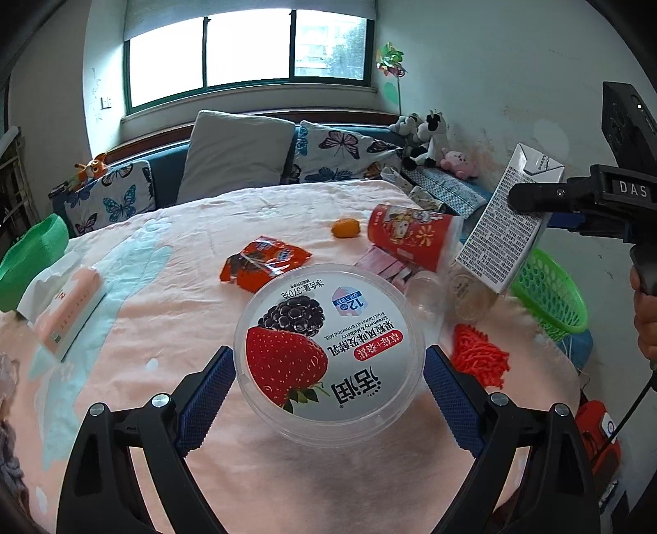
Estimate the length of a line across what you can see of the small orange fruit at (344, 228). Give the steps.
True size ≈ 4.7 cm
Endpoints: (331, 228), (360, 228)
Size in pixels = 360 − 331 = 29 px
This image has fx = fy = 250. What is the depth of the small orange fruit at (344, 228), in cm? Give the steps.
Distance from the camera = focal length × true size / size in pixels = 250 × 4.7 / 29 = 40.5 cm
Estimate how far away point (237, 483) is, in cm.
14.5
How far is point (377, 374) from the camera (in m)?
0.101
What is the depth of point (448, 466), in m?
0.158
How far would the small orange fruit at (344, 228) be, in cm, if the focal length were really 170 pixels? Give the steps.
Distance from the camera = focal length × true size / size in pixels = 170 × 4.7 / 29 = 27.6 cm
